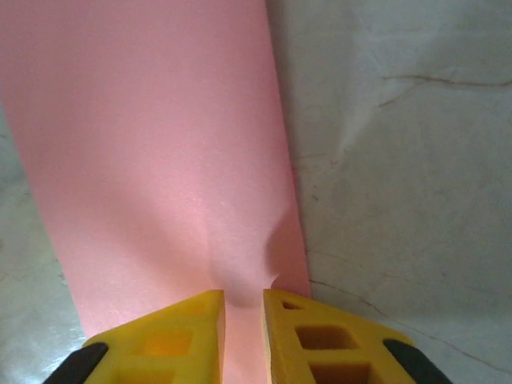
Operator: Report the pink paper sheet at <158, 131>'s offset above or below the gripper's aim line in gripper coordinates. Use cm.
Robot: The gripper's vertical error to the pink paper sheet at <158, 131>, expressed in its own frame, is 4.6 cm up.
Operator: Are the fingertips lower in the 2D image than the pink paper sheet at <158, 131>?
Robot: Yes.
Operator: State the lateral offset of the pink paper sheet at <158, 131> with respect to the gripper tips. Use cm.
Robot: To be in line with the pink paper sheet at <158, 131>, the fingertips should slide 2.2 cm left.
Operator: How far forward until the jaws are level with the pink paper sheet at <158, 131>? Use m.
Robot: The pink paper sheet at <158, 131> lies ahead of the gripper tips, along the gripper axis, by 0.016 m.
